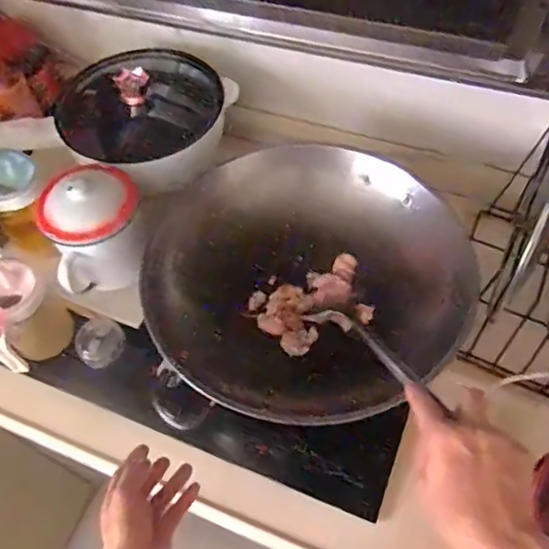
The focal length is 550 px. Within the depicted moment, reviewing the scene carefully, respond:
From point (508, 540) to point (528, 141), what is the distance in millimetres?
543

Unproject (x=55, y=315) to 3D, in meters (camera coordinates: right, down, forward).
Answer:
(-0.287, 0.054, 0.720)

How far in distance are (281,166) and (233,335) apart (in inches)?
8.61

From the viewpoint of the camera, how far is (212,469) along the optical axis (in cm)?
72.7

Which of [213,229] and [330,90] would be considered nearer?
[213,229]

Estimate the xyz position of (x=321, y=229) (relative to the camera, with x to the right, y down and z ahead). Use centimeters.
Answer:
(6.0, -5.8, 70.7)

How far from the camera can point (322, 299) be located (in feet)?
2.31

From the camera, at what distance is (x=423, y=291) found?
686 millimetres

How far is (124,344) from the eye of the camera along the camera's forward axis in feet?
2.41

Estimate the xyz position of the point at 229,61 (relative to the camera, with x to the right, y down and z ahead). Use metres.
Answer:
(-0.072, -0.346, 0.891)

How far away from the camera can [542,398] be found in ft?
2.23

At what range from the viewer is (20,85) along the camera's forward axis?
860 mm

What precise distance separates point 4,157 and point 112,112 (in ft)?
0.52

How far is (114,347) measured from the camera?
0.73 meters

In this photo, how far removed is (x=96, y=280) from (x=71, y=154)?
17.9 cm

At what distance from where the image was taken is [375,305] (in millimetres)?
696

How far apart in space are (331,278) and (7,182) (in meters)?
0.42

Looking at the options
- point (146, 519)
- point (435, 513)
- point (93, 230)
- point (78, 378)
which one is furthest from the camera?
point (78, 378)

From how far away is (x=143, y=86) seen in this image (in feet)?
2.46

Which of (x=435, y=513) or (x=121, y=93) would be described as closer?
(x=435, y=513)

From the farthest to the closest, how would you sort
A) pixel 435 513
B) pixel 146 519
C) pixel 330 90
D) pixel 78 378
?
pixel 330 90 > pixel 78 378 > pixel 146 519 > pixel 435 513

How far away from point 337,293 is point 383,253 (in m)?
0.08

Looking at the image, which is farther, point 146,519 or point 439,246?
point 439,246
